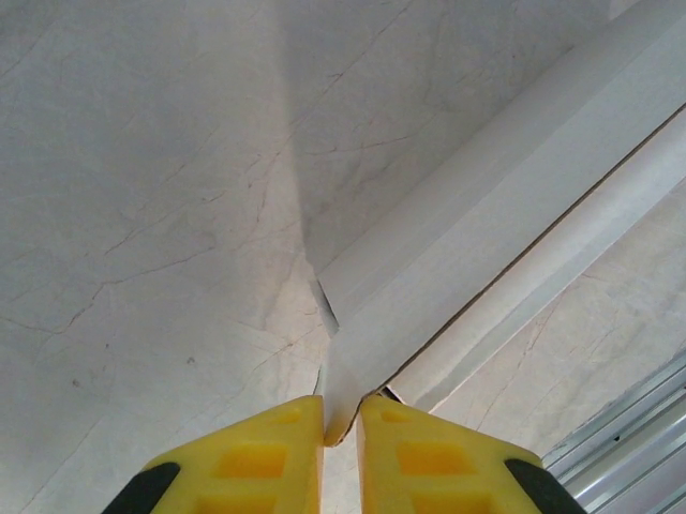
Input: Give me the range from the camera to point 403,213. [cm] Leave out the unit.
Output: 22.5
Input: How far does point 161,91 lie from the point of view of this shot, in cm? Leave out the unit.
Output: 21.4
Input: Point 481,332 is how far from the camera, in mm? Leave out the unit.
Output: 109
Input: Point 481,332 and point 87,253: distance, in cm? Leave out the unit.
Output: 20.0
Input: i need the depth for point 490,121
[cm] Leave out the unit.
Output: 23.5
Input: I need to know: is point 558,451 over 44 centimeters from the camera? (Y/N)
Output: N
